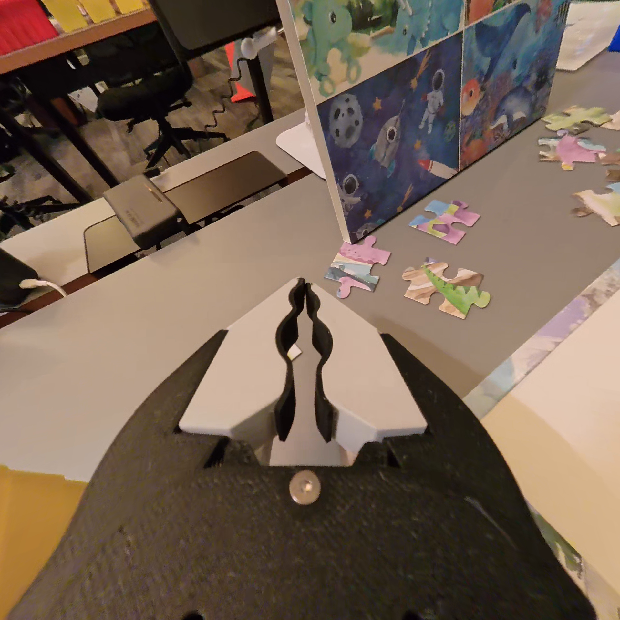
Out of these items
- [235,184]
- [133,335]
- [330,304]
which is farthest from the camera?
[235,184]

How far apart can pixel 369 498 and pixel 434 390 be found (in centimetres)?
3.8

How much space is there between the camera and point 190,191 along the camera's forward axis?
0.346m

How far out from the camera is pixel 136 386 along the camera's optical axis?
201 mm

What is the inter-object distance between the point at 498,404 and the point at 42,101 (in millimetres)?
1754

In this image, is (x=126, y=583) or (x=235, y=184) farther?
(x=235, y=184)

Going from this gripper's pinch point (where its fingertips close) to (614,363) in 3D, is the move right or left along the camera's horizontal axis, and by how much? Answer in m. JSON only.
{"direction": "right", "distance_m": 0.185}

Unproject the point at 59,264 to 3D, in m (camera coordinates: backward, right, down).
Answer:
(-0.303, -0.292, -0.053)

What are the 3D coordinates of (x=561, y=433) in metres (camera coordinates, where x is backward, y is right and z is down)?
(-0.144, 0.139, 0.068)

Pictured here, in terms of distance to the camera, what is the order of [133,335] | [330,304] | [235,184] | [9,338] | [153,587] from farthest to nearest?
[235,184] → [9,338] → [133,335] → [330,304] → [153,587]

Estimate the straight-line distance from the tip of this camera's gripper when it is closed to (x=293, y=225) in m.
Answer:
0.146

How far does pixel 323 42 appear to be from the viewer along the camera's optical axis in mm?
160

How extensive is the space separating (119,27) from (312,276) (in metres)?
1.400

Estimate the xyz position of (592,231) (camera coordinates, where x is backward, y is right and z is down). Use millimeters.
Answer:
(-212, 231, -64)

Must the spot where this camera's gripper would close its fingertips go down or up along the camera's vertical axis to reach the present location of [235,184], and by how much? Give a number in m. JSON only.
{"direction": "up", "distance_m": 0.149}

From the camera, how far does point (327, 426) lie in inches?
3.05

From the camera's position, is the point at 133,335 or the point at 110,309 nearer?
the point at 133,335

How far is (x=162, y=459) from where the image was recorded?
0.058m

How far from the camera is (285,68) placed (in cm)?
270.1

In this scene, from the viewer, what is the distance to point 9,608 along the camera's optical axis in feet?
0.277

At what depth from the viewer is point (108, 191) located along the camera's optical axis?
335 mm

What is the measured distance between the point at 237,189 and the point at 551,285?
1.095ft

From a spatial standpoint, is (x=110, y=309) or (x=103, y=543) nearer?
(x=103, y=543)

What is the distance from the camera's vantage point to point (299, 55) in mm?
159

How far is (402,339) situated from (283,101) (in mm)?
2754

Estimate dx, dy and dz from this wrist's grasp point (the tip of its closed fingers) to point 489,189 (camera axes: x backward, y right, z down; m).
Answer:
(-0.106, 0.178, -0.105)

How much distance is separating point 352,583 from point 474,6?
344mm
